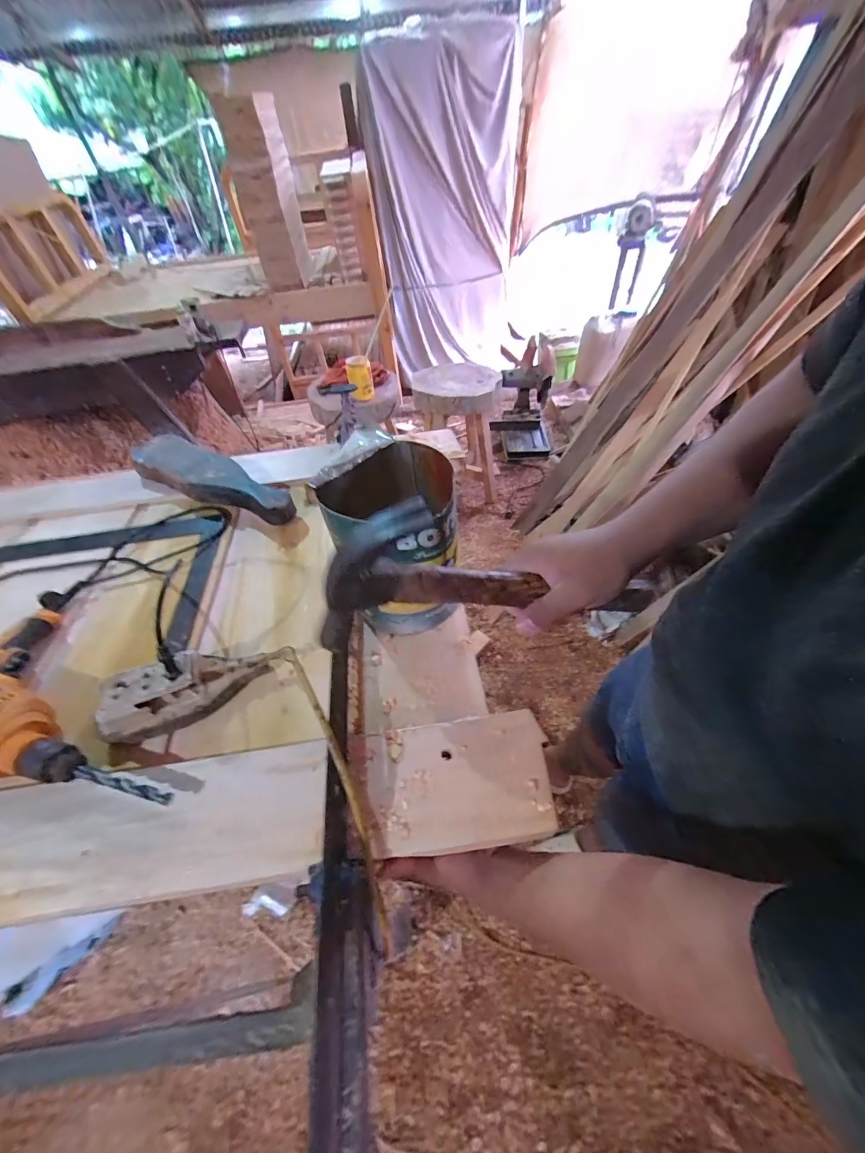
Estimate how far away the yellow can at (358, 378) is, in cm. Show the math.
Opposite edges: (356, 355), (363, 401)
Actual span ~ 18.2 cm
Span in the image = sqrt((363 - 356)**2 + (401 - 355)**2) = 47 px
Focal length ~ 390 px
Depth = focal length * actual span / span in the image = 390 * 18.2 / 47 = 151.0 cm
